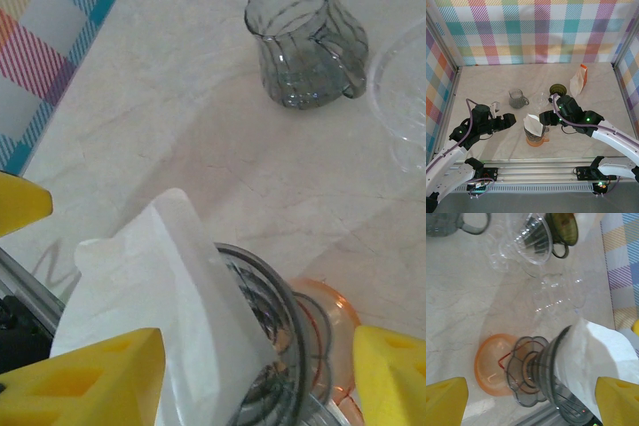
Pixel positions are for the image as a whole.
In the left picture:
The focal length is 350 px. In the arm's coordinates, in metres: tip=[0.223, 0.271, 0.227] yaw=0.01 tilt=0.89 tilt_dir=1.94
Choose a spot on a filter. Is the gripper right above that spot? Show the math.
Filter: pixel (148, 292)
Where the gripper would land: (366, 343)
Gap right in the picture ≈ -0.063 m
Gap up in the picture ≈ 0.022 m
Picture right, in the arm's axes = (cos(yaw), sin(yaw)) = (cos(0.01), sin(0.01)) = (1.000, 0.010)
Picture up, in the arm's axes = (-sin(yaw), cos(yaw)) = (-0.010, 1.000)
Move = gap right * picture right + gap up * picture up = -0.063 * (1.000, 0.010) + 0.022 * (-0.010, 1.000) = (-0.063, 0.021) m
New position = tip + move = (0.223, 0.271) + (-0.063, 0.021) = (0.160, 0.292) m
Length of the move = sqrt((-0.063)^2 + 0.021^2) = 0.066 m
Lined up (within 0.02 m)? 0.066 >= 0.02, so no
